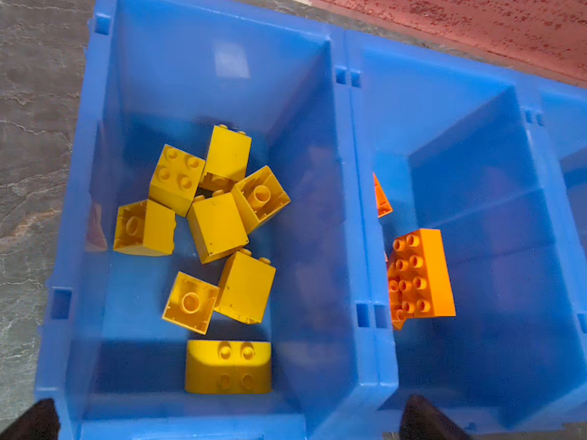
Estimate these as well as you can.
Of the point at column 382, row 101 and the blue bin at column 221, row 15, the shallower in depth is the blue bin at column 221, row 15.
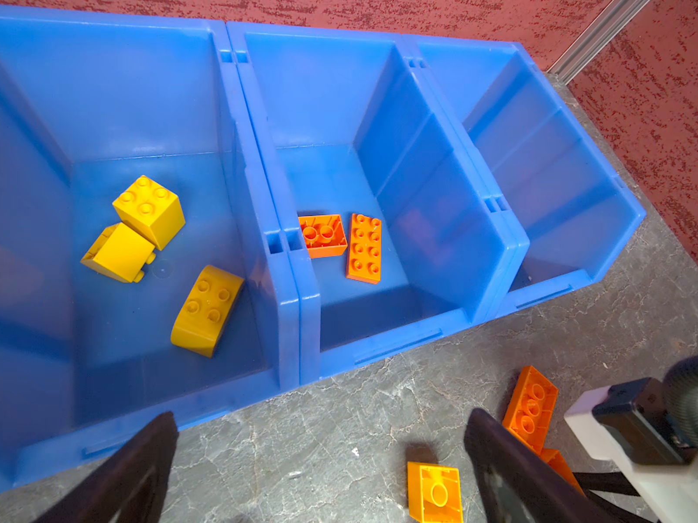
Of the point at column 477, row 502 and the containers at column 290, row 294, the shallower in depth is the containers at column 290, row 294.
